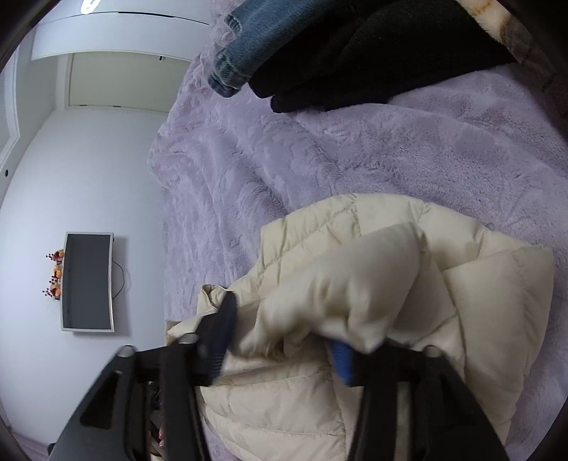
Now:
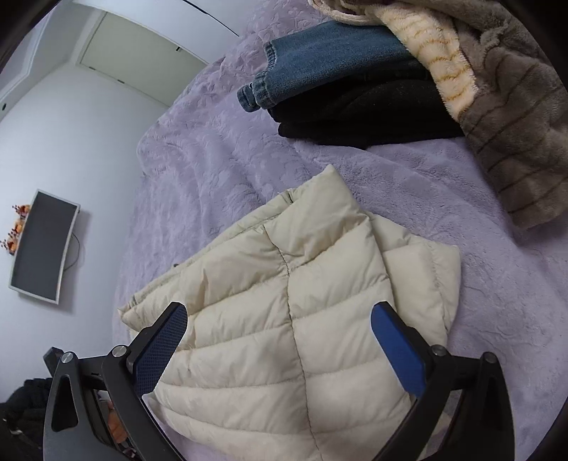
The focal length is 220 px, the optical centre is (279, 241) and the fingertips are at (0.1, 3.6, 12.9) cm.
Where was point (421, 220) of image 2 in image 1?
[493, 201]
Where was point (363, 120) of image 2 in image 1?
[371, 63]
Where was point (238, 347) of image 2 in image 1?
[271, 392]
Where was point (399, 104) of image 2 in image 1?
[412, 29]
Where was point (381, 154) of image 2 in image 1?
[410, 104]
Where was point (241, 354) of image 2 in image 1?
[275, 400]
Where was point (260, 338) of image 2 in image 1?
[294, 385]
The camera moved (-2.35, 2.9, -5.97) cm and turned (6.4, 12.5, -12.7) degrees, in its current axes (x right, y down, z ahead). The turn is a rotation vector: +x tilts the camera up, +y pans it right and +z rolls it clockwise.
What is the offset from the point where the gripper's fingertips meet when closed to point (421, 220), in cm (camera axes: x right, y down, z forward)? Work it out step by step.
Same point in image 1: (493, 201)
Lens distortion: too large to triangulate
Estimated depth ≈ 15.3 cm
Right of the camera ≈ 11.8 cm
Down from the camera ≈ -1.8 cm
From the fingertips = (right, down, depth) - fingertips = (11.8, -1.8, 15.3) - (0.1, 3.6, 12.9) = (11.7, -5.4, 2.4) cm
Between the fingers? no
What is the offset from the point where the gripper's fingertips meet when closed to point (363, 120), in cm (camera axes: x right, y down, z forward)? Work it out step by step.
Same point in image 1: (371, 63)
Lens distortion: too large to triangulate
Estimated depth ≈ 19.3 cm
Right of the camera ≈ 8.9 cm
Down from the camera ≈ -12.8 cm
From the fingertips = (right, down, depth) - fingertips = (8.9, -12.8, 19.3) - (0.1, 3.6, 12.9) = (8.8, -16.4, 6.4) cm
Between the fingers? no
